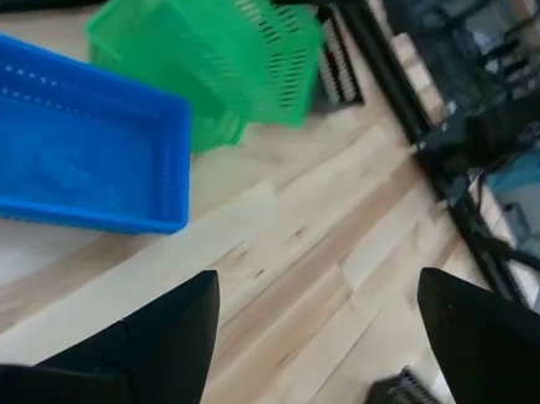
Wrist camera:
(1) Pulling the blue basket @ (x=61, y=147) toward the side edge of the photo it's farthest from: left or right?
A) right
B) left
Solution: A)
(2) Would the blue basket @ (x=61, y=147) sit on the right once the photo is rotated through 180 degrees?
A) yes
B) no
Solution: A)
